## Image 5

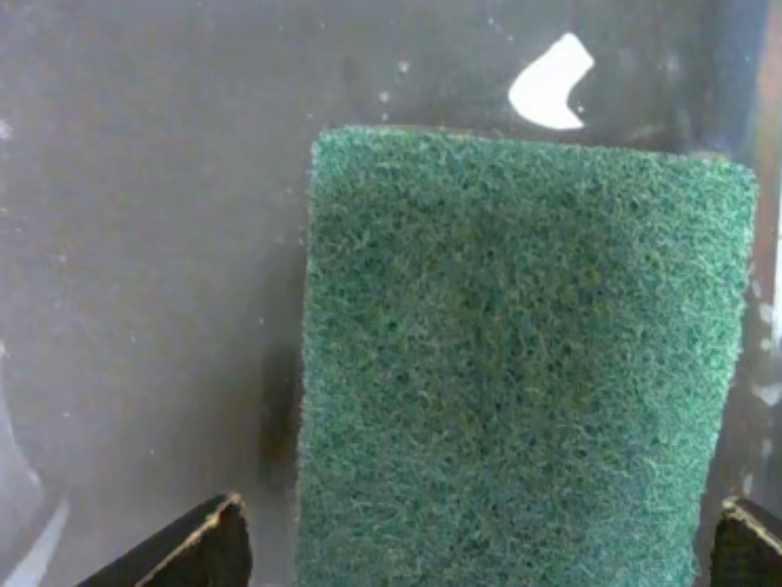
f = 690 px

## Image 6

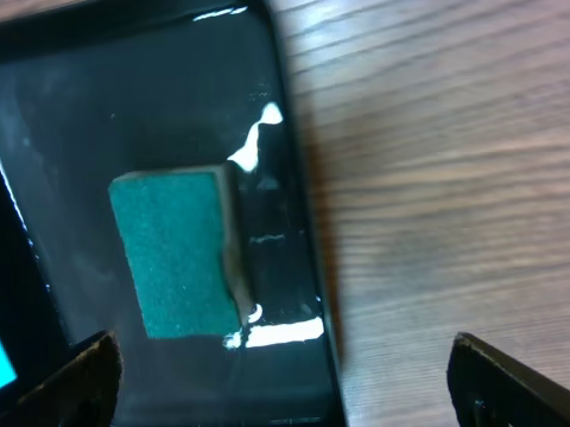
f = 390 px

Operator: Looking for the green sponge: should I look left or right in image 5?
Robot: right
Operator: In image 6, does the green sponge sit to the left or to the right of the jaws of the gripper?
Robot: left
